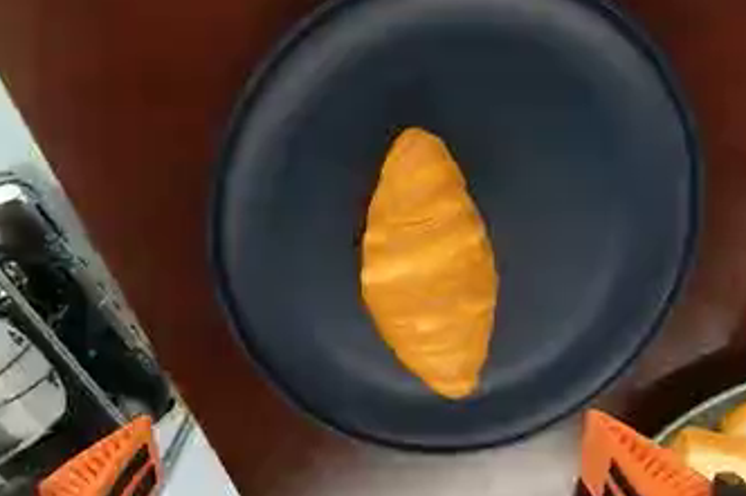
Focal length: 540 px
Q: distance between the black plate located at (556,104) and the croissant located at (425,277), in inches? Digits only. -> 4.3
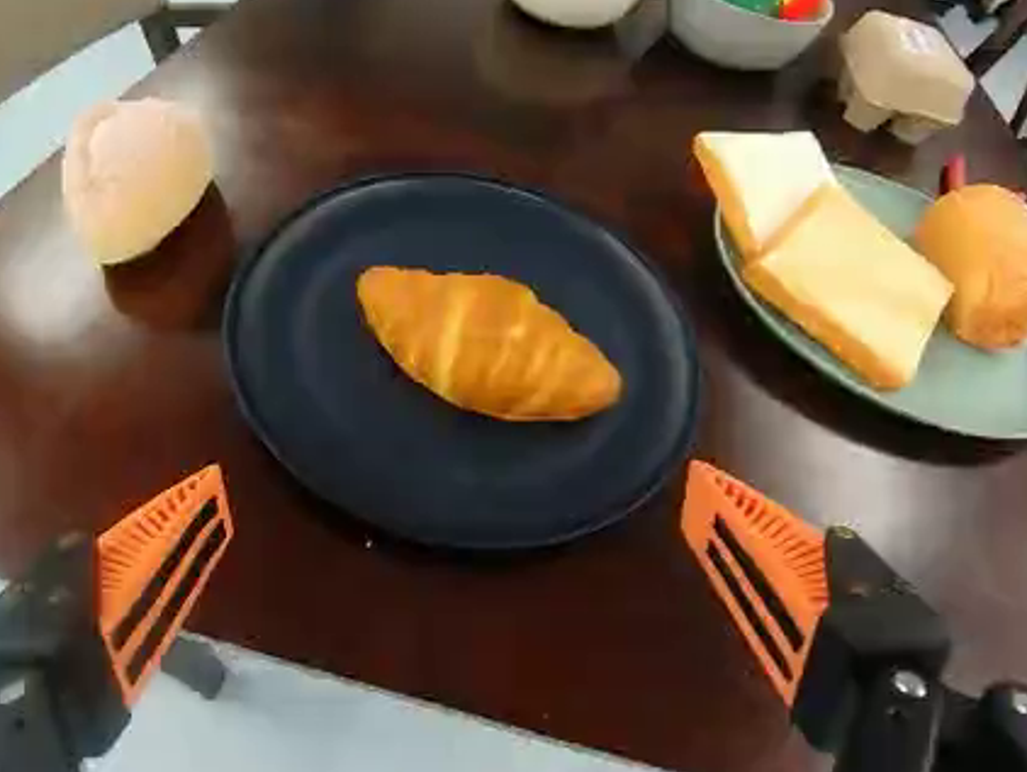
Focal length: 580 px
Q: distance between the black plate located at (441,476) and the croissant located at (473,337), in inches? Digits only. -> 2.6
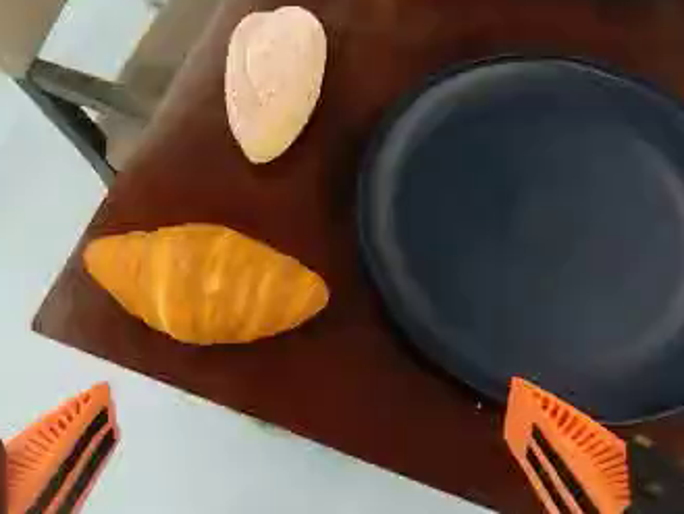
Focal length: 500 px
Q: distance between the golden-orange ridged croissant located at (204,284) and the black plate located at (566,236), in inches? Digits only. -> 8.9
